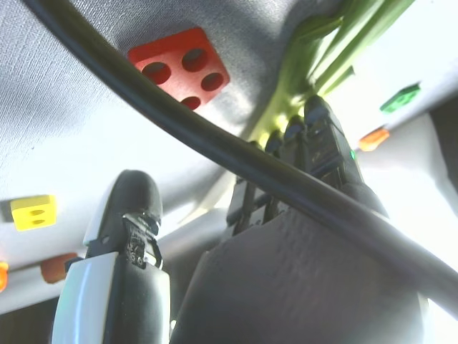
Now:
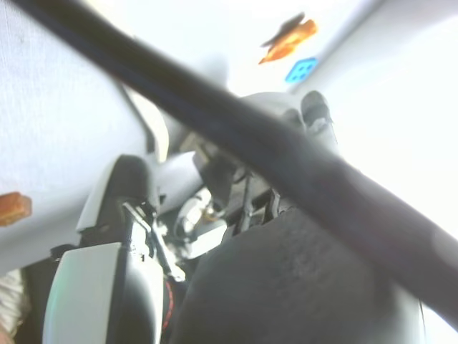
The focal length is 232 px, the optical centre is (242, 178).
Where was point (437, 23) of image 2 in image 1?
[389, 172]
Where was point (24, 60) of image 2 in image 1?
[180, 180]
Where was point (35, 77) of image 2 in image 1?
[174, 187]
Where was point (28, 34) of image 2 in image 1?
[195, 170]
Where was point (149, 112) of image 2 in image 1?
[212, 205]
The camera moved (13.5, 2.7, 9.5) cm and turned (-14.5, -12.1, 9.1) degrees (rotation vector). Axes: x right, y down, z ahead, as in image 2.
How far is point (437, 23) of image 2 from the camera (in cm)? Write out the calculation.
Match in image 1: (389, 172)
Lens distortion: too large to triangulate
Estimated depth ~ 31.5 cm
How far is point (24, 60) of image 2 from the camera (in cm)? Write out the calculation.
Match in image 1: (180, 180)
Lens distortion: too large to triangulate
Estimated depth ~ 15.8 cm
